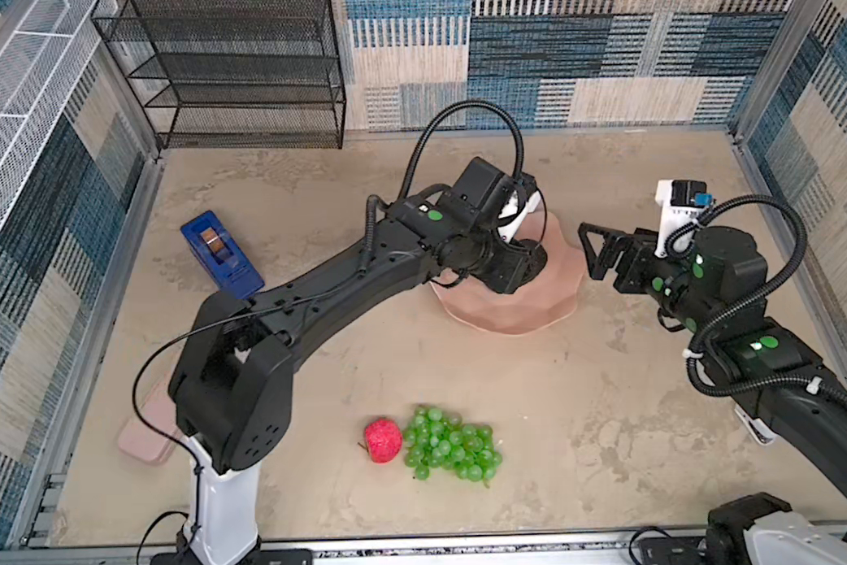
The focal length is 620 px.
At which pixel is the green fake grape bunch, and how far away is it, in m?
(435, 438), 0.816 m
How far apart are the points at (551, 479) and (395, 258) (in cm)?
44.6
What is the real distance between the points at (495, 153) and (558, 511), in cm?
63.7
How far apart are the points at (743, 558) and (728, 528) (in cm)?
3.0
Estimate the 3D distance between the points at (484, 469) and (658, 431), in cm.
26.2
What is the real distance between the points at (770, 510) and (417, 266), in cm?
46.9
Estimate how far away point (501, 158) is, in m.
1.20
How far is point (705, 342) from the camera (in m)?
0.62
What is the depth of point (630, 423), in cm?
87.4
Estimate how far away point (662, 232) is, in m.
0.71
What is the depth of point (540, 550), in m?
0.78
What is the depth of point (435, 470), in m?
0.82
